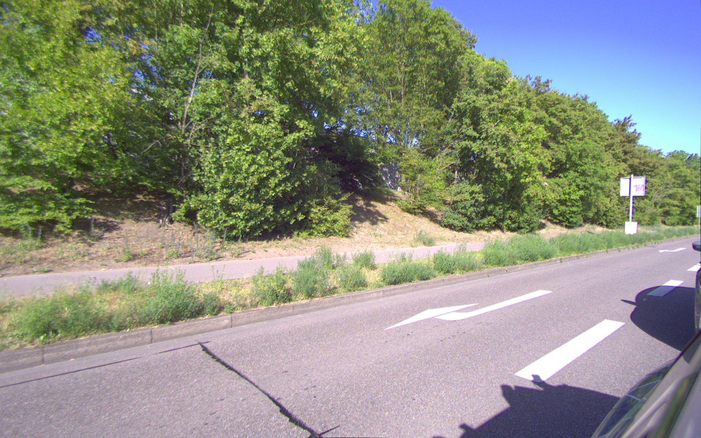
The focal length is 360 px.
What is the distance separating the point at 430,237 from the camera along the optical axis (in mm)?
15028

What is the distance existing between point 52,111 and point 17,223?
242 cm

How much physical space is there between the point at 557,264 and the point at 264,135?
10175 mm

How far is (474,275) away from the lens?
912 centimetres

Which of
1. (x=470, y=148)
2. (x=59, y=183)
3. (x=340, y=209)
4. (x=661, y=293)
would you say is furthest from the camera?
(x=470, y=148)

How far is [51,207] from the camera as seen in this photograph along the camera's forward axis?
8.27 metres

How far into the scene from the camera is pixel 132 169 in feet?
33.0

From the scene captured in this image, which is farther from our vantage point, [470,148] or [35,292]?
[470,148]

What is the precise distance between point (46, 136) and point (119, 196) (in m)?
2.60

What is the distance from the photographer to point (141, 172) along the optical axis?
10172mm

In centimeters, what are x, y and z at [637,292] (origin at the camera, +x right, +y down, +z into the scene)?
(598, 154, 743)

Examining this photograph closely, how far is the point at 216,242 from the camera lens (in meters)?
10.2

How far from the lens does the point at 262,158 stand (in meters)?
9.99

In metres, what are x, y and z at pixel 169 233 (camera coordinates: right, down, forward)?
(-4.80, 0.49, 9.84)

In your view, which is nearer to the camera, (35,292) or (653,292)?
(35,292)

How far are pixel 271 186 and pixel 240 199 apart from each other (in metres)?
1.00

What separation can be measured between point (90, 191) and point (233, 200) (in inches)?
177

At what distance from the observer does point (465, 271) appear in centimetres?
907

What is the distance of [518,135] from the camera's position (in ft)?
58.6

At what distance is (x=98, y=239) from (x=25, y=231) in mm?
1339

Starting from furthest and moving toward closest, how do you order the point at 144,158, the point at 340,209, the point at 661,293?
the point at 340,209, the point at 144,158, the point at 661,293

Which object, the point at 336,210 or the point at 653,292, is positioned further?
the point at 336,210

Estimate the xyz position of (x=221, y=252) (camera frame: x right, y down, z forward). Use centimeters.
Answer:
(-326, 95, 948)
